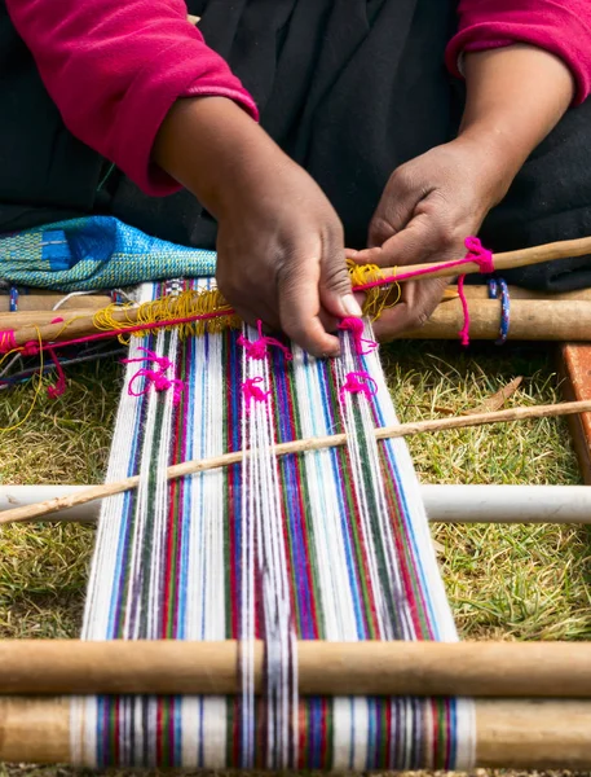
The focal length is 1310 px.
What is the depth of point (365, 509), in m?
0.746
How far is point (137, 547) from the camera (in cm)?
72.4
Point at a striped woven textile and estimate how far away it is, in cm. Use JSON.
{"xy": [265, 565], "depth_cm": 71.0}
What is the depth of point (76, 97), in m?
0.910
